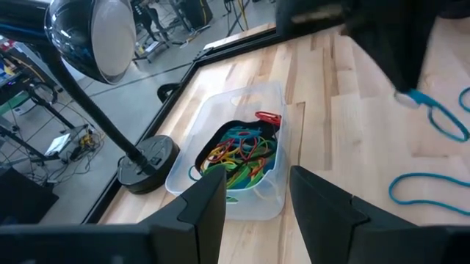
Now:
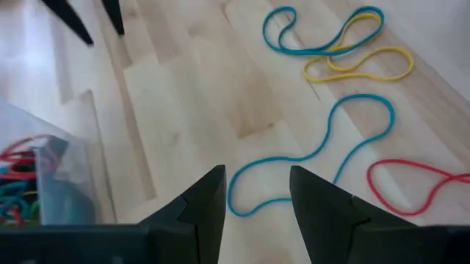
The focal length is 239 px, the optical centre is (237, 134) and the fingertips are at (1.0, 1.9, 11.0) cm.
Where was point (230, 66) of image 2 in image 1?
[419, 112]
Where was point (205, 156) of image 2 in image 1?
[379, 159]
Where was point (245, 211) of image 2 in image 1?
[401, 200]
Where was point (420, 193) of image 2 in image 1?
out of view
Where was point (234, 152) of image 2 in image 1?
[405, 163]
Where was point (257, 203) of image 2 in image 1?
[413, 199]
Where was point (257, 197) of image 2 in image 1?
[414, 195]
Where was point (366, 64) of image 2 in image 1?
out of view
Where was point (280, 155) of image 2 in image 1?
[450, 176]
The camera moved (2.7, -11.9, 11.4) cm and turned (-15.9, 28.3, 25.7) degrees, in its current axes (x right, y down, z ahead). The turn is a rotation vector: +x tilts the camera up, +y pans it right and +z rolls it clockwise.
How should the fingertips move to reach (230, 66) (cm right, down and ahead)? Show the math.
Same point in image 1: (419, 112)
Lens distortion: small
Corrected for the turn = (419, 112) rotated by (15.9, -28.3, -25.7) degrees = (249, 7)
Parallax in y = 7 − 66 = -59 px
Pixels from centre = 7 − 134 = -127 px
Depth = (focal length × move down − pixels from centre × move ahead) / parallax = (239 × (-11.9) − (-127) × 11.4) / (-59) = (-2844.1 − (-1447.8)) / (-59) = -1396.3 / (-59) = 23.7 cm
Right of the camera = (x − centre x) × depth / focal length = (230 − 237) × 23.7 / 239 = -0.7 cm
Down from the camera = (y − centre y) × depth / focal length = (66 − 134) × 23.7 / 239 = -6.7 cm
Offset = (right, down, depth) − fingertips = (-0.7, -6.7, 23.7) − (1.0, 1.9, 11.0) = (-1.7, -8.6, 12.7) cm
Between the fingers? no
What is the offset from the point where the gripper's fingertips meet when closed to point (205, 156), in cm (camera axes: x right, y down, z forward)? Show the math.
Same point in image 1: (379, 159)
Lens distortion: small
Corrected for the turn = (379, 159) rotated by (15.9, -28.3, -25.7) degrees = (235, 61)
Parallax in y = 61 − 156 = -95 px
Pixels from centre = 61 − 134 = -73 px
Depth = (focal length × move down − pixels from centre × move ahead) / parallax = (239 × (-11.9) − (-73) × 11.4) / (-95) = (-2844.1 − (-832.2)) / (-95) = -2011.9 / (-95) = 21.2 cm
Right of the camera = (x − centre x) × depth / focal length = (205 − 237) × 21.2 / 239 = -2.8 cm
Down from the camera = (y − centre y) × depth / focal length = (156 − 134) × 21.2 / 239 = 2.0 cm
Offset = (right, down, depth) − fingertips = (-2.8, 2.0, 21.2) − (1.0, 1.9, 11.0) = (-3.8, 0.1, 10.2) cm
Between the fingers? no
